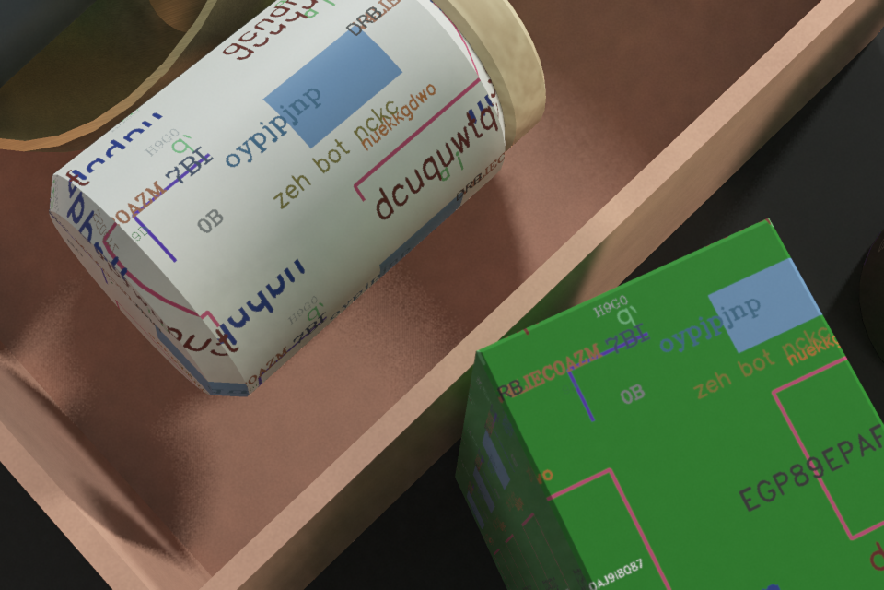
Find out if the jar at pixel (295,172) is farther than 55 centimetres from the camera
No.
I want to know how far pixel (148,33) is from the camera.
Around 41.6 centimetres.
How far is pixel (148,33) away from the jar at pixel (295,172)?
Around 16.6 centimetres.
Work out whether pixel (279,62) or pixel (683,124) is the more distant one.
Pixel (683,124).
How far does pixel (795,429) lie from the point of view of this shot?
Around 21.0 centimetres.
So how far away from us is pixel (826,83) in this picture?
Around 43.6 centimetres.
